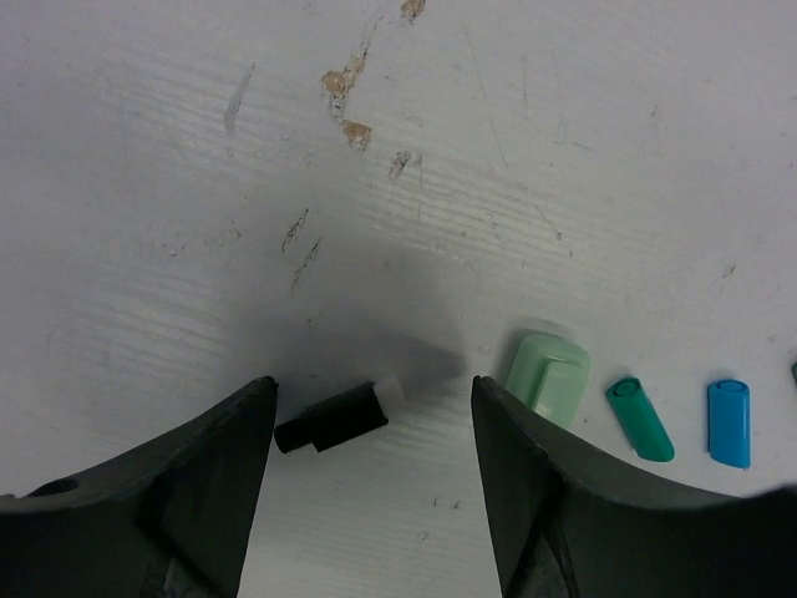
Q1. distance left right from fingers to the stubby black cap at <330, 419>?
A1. left: 1.5 centimeters

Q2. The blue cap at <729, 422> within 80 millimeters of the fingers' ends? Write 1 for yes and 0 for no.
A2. 0

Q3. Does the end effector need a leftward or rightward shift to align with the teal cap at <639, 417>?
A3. right

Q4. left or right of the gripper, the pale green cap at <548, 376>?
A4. right

